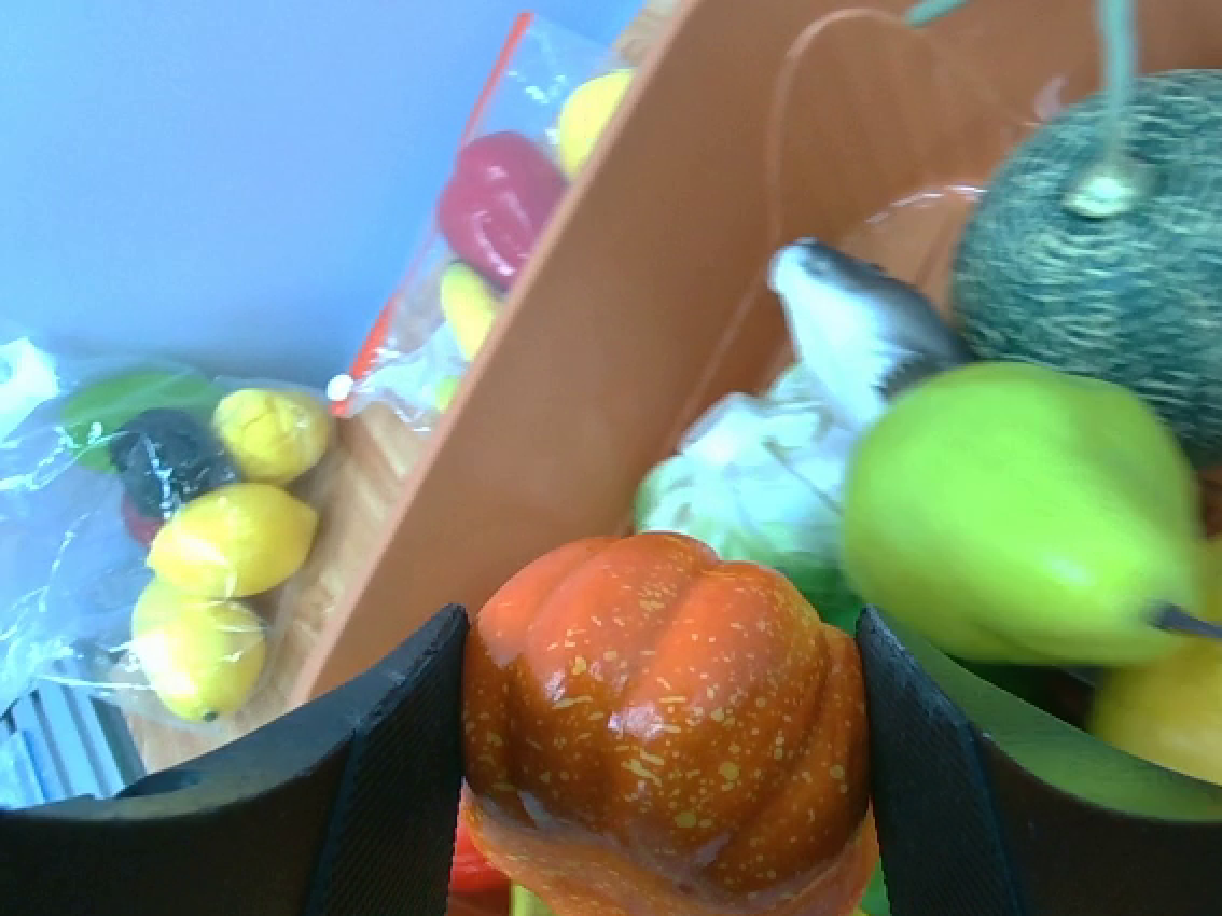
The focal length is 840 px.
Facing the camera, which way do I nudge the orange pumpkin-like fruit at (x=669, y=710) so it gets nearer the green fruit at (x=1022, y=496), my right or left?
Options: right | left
left

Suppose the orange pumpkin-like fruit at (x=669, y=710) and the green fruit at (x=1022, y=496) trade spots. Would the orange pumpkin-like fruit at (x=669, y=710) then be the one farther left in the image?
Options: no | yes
no

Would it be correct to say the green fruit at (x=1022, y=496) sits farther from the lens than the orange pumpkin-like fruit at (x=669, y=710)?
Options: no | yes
yes

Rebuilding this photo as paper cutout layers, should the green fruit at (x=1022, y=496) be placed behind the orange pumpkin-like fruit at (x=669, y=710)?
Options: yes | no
yes

